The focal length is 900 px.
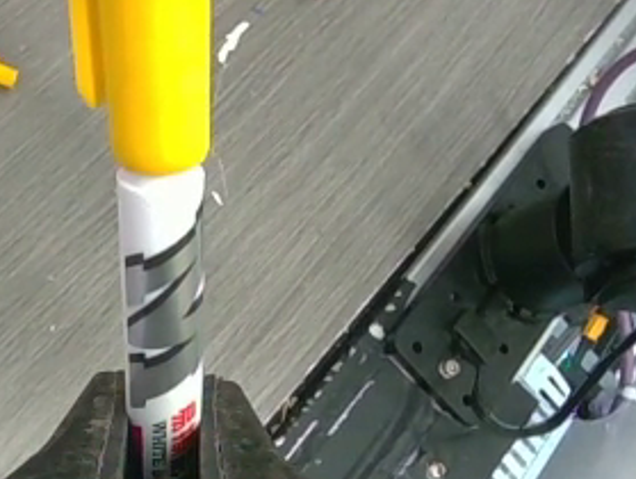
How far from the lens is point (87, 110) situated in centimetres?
43.7

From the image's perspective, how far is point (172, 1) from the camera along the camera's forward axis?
0.085 m

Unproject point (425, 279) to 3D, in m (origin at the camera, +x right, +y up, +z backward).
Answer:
(0.057, -0.023, -0.509)

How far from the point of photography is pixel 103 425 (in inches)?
4.47

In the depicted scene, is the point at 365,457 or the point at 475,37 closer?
the point at 365,457

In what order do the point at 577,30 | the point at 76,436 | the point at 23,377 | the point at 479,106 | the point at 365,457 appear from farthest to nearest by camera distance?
the point at 577,30, the point at 479,106, the point at 365,457, the point at 23,377, the point at 76,436

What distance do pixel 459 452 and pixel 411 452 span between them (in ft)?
0.099

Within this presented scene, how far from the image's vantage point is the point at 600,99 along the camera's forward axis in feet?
1.994

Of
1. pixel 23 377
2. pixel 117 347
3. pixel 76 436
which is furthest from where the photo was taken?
pixel 117 347

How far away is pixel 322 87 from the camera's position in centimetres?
51.3

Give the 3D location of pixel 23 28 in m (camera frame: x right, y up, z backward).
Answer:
(-0.145, 0.105, -0.432)

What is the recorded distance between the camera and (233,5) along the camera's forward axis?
1.634ft

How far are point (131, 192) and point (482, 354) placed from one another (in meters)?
0.421

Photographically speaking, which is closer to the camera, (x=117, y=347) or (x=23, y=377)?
(x=23, y=377)

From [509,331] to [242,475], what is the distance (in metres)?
0.432

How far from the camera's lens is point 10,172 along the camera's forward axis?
409 mm

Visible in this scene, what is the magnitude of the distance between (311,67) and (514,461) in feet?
0.801

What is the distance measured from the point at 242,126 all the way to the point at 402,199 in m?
0.102

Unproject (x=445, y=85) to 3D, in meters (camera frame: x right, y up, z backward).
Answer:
(0.073, 0.091, -0.558)

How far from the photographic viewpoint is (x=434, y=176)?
534mm

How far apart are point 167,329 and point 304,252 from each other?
1.220 feet

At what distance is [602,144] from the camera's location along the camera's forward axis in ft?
1.410
